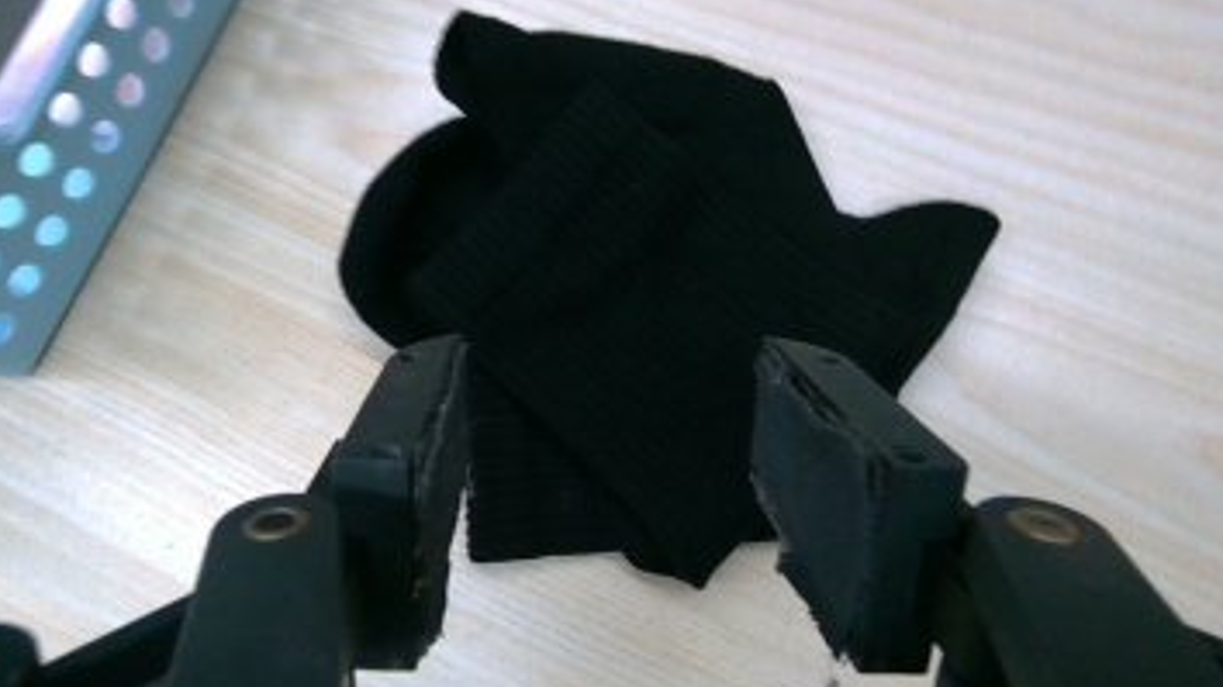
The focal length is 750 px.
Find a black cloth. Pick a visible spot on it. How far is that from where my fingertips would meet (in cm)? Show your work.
Where the fingertips would meet: at (603, 391), depth: about 11.2 cm
Black cloth: at (602, 226), depth: about 18.6 cm
Forward = object depth - fingertip depth = 18.6 - 11.2 = 7.4 cm
Right of the fingertips: about 0.6 cm
Down from the fingertips: about -3.7 cm
Straight-line distance = sqrt(forward^2 + right^2 + down^2) = sqrt(7.4^2 + 0.6^2 + (-3.7)^2) = 8.3 cm
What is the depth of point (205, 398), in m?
0.214
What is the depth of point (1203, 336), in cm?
18.9
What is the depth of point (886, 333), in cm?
17.7
